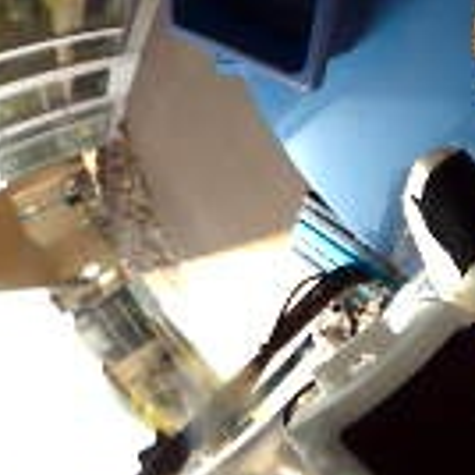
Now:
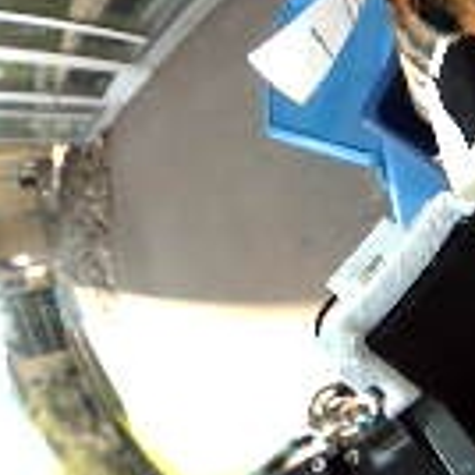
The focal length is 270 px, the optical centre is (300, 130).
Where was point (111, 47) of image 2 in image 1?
[98, 47]
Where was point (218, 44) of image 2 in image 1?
hidden
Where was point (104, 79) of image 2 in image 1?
[103, 77]
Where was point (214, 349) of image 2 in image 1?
[265, 285]
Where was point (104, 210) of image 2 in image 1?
[143, 195]
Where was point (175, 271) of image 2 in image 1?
[215, 224]
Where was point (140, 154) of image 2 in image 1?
[155, 132]
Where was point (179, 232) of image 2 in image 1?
[206, 188]
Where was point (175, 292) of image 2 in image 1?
[221, 243]
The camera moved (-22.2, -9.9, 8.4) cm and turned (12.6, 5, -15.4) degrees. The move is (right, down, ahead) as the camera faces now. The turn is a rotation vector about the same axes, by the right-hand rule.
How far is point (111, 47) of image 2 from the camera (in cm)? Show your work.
Same point in image 1: (98, 47)
Lens distortion: too large to triangulate
Depth by eye ≈ 200.4 cm
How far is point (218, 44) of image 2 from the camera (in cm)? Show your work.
Same point in image 1: hidden, so can't triangulate
Depth by eye ≈ 177.7 cm
